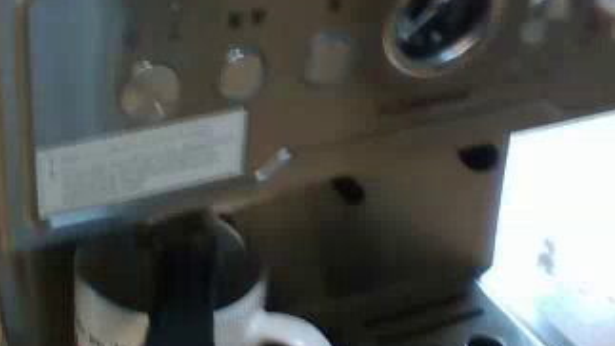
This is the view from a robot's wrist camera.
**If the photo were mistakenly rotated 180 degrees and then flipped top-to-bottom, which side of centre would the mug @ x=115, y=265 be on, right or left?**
right

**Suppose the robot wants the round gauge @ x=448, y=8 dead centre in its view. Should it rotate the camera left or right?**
right

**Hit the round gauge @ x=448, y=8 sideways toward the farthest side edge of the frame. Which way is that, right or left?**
left

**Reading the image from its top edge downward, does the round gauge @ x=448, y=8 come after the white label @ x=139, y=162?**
no

